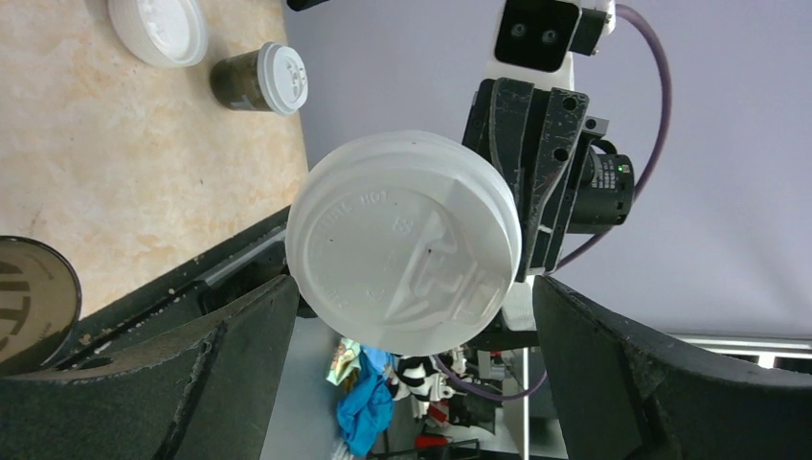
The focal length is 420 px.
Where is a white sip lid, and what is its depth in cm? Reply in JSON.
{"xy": [404, 240], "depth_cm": 14.1}
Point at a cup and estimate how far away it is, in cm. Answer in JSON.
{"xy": [258, 79], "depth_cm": 50.1}
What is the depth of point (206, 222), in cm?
52.9
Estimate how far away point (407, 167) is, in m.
0.129
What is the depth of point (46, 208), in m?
0.347
